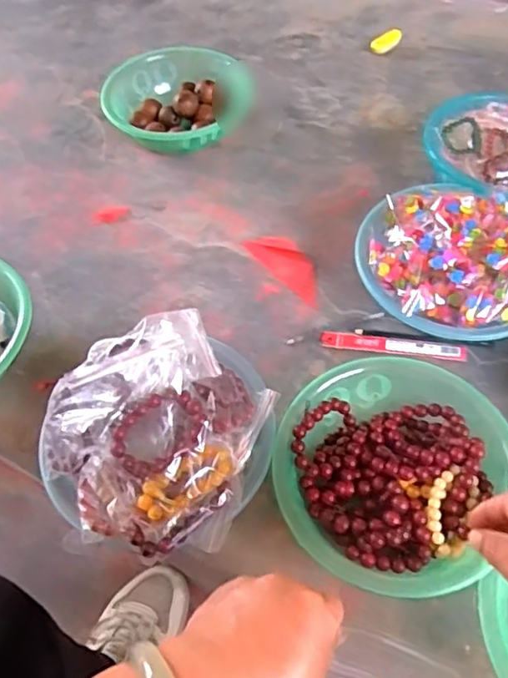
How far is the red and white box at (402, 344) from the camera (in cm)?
71.8
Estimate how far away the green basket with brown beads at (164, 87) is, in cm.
96.1
